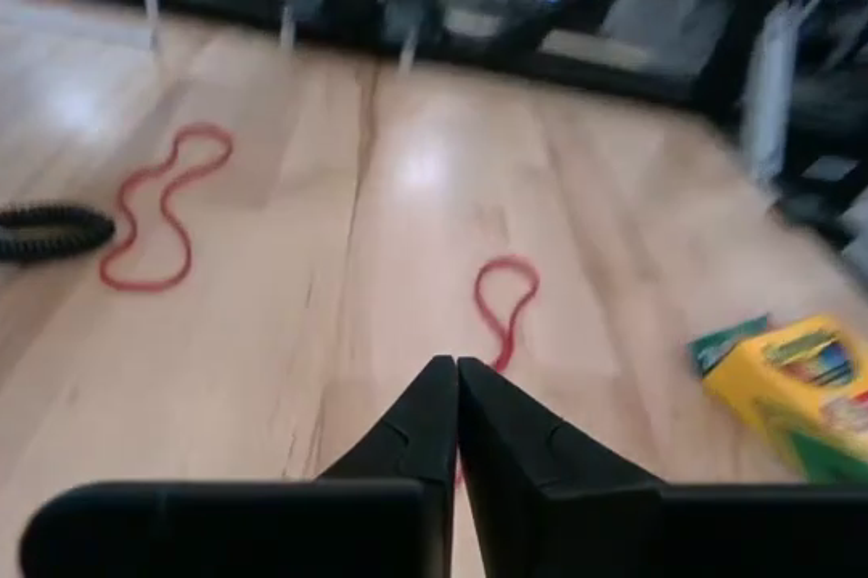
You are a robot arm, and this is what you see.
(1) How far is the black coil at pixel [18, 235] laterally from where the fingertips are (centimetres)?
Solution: left by 17.8
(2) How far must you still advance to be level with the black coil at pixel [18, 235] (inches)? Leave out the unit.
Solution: 4.7
